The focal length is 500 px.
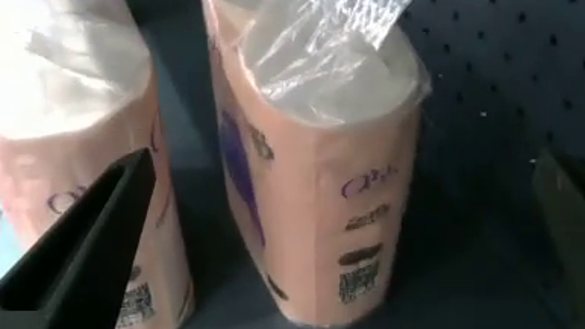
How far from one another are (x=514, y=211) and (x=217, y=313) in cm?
20.5

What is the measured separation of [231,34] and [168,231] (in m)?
0.11

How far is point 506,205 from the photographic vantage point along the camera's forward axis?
331 mm

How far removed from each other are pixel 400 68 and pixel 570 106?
14.6 cm

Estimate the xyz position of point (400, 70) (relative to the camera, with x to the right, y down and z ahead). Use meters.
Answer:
(0.041, -0.036, 0.193)

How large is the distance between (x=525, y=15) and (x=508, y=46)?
21mm

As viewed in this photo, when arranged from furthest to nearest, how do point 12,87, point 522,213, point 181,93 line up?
1. point 181,93
2. point 522,213
3. point 12,87

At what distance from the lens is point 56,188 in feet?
0.64

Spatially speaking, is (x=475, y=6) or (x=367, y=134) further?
(x=475, y=6)

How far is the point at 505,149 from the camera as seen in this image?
12.87 inches

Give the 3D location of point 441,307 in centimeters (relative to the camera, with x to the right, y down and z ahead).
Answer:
(9.5, 9.2, 31.5)

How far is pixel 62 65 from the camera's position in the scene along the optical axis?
0.18 metres

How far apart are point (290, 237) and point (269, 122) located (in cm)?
7.1

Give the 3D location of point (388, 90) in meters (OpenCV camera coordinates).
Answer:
(0.036, -0.028, 0.190)

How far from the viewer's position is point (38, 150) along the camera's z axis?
0.18 meters

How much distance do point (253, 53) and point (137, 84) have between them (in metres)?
0.05

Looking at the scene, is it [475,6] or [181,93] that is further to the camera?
[181,93]

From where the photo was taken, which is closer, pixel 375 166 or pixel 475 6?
pixel 375 166

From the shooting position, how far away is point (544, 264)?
0.31 metres

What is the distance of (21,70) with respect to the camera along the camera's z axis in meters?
0.17

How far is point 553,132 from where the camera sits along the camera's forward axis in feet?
0.96

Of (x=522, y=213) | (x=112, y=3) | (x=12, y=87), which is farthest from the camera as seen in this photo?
(x=522, y=213)

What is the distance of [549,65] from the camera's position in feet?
0.95
